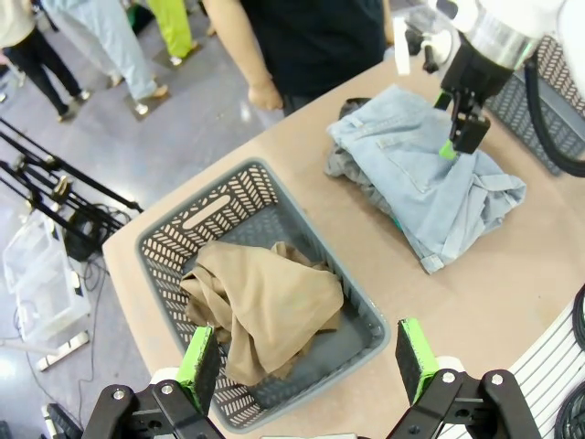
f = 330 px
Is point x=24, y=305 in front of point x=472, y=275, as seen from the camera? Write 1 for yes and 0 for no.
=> 0
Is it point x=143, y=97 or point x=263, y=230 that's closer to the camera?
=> point x=263, y=230
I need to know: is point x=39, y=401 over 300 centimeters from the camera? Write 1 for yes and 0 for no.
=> 0
